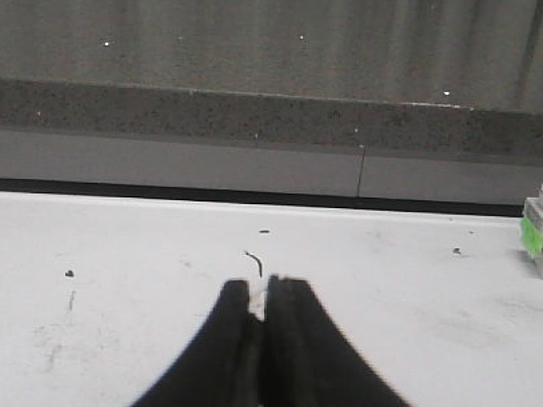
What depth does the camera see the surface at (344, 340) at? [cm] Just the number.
9.6

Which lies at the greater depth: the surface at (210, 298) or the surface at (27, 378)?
surface at (210, 298)

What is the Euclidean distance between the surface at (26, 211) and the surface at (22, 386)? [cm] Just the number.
19.2

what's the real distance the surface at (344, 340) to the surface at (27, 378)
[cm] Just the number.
29.7

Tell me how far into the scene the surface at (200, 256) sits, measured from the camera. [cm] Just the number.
46.6

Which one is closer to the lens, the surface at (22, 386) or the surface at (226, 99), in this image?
surface at (22, 386)

